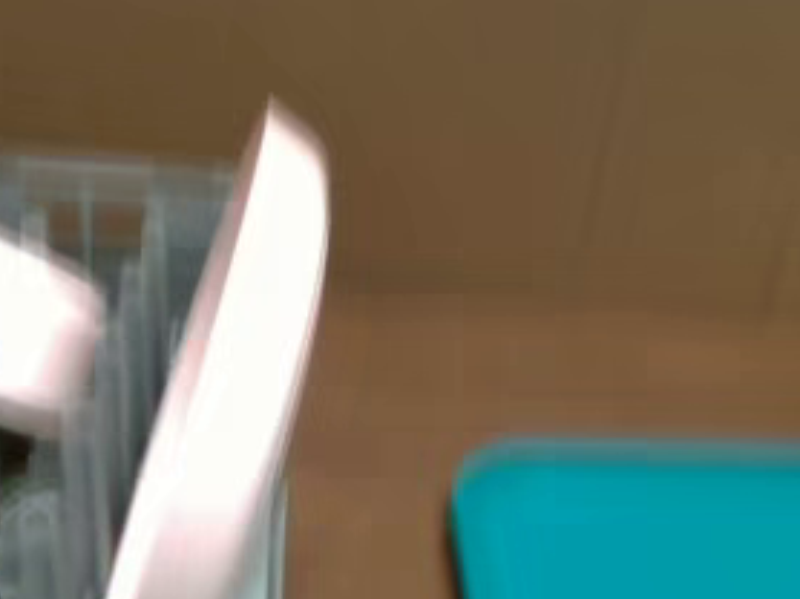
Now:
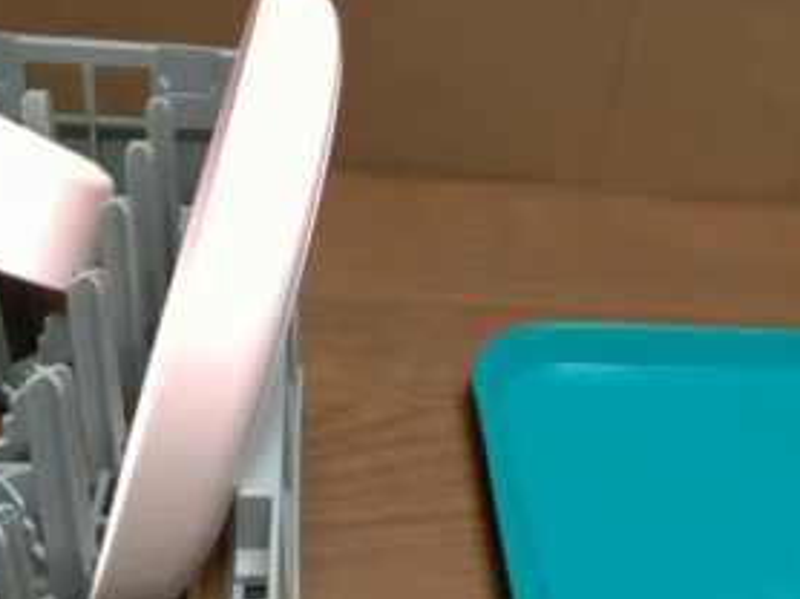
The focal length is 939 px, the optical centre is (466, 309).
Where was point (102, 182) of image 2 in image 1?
[96, 307]
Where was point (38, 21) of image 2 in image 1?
[38, 142]
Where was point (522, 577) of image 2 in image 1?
out of view
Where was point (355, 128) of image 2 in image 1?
[341, 243]
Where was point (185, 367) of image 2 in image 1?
[177, 510]
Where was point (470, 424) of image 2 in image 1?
[450, 542]
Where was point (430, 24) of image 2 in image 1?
[414, 147]
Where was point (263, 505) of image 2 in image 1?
out of view
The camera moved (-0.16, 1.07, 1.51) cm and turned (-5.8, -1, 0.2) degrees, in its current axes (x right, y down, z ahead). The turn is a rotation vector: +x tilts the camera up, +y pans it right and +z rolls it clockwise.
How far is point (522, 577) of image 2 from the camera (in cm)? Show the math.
Match in image 1: out of view, so can't triangulate
Estimated depth: about 30.9 cm
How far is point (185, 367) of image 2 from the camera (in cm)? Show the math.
Match in image 1: (177, 510)
Lens distortion: small
Corrected for the turn = (177, 510) rotated by (5.8, 1, -0.2) degrees = (200, 413)
Parallax in y = 413 - 367 = 46 px
Pixels from centre = 413 - 309 = 104 px
Depth = (focal length * move down - pixels from centre * move ahead) / parallax = (939 * 1.07 - 104 * 1.51) / 46 = (1004.73 - 157.04) / 46 = 847.69 / 46 = 18.4 cm
